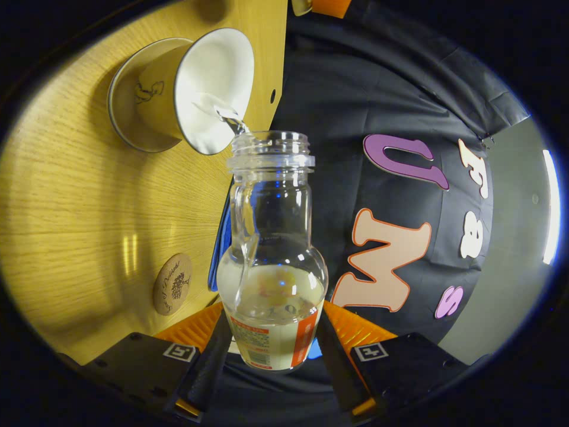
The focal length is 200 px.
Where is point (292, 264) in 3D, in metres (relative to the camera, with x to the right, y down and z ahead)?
(0.004, 0.026, 0.084)

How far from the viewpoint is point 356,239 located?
52.7 cm

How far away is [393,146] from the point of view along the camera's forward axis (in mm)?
537

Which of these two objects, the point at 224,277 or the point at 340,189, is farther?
the point at 340,189

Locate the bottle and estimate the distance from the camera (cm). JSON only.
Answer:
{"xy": [273, 261], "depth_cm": 8.3}

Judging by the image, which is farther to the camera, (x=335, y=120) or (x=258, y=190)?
(x=335, y=120)

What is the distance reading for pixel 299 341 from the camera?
8.4 centimetres

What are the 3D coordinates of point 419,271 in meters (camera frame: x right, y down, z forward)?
(0.477, 0.226, 0.511)

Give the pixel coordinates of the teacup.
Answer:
(188, 89)

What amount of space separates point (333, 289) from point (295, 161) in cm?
53.9

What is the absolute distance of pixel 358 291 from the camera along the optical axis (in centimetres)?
50.9

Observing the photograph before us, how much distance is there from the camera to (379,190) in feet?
1.797

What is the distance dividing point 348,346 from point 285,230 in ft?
0.257

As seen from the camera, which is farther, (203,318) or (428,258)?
(428,258)

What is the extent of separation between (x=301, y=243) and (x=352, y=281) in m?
0.519

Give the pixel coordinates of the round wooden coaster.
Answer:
(173,284)

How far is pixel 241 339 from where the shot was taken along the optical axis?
0.280 ft

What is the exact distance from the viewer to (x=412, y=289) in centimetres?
50.3

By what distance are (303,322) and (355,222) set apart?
0.497 meters

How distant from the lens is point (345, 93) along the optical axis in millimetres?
578
